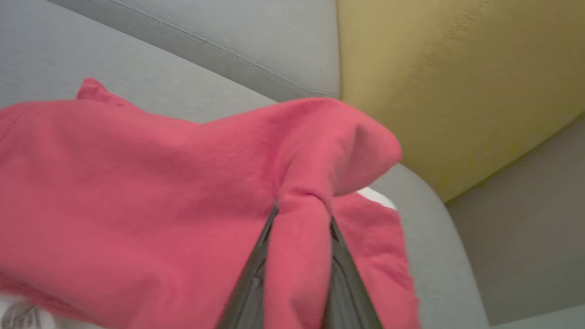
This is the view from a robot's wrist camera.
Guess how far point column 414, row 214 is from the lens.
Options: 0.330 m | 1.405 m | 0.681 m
0.330 m
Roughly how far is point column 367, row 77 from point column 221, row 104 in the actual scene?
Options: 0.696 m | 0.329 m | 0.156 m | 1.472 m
0.329 m
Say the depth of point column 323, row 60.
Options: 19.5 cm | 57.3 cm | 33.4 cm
57.3 cm
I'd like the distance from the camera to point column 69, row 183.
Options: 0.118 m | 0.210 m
0.118 m
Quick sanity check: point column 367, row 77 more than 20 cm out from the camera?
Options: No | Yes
Yes
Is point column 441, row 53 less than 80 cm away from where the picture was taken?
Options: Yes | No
Yes
